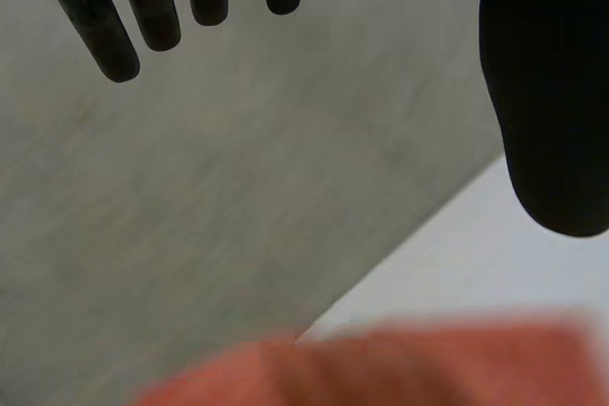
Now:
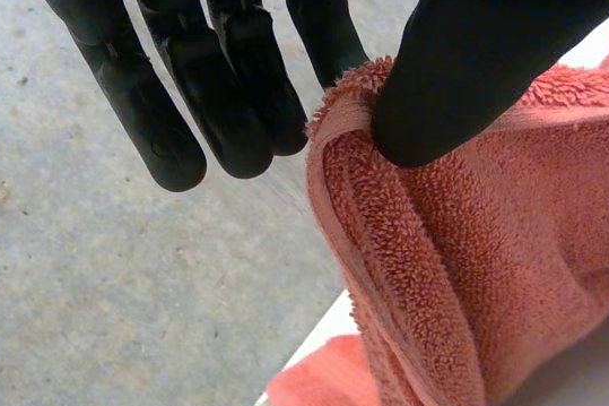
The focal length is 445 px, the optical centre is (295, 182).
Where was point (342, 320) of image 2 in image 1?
[404, 265]
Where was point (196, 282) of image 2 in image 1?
[266, 206]
